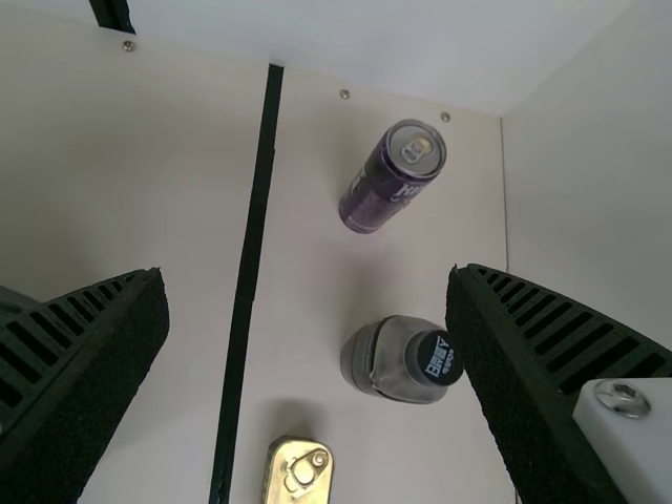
From where the camera sits, does the point at (382, 336) lie nearer than the point at (190, 207)?
yes
From where the camera sits, does the point at (432, 458) lie nearer than the point at (530, 442)?
no
From where the camera sits, does the point at (370, 195) lie nearer than the point at (327, 138)?
yes
From where the camera sits, does the purple can located at (389, 179) lie nearer than the point at (121, 22)?
yes
What's the straight distance from the point at (327, 138) over to the purple can located at (389, 179)?
17.6cm
